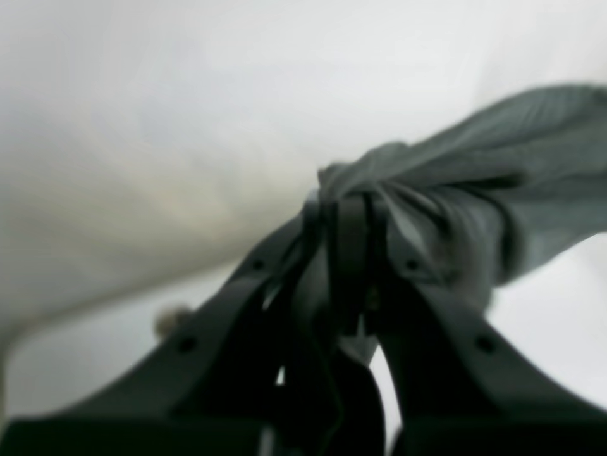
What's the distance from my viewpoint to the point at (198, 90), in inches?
17.4 in
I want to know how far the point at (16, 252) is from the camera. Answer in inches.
20.3 in
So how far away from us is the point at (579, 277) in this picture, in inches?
21.2 in
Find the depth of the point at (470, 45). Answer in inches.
20.5 in
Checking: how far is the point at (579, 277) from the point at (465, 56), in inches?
16.5 in
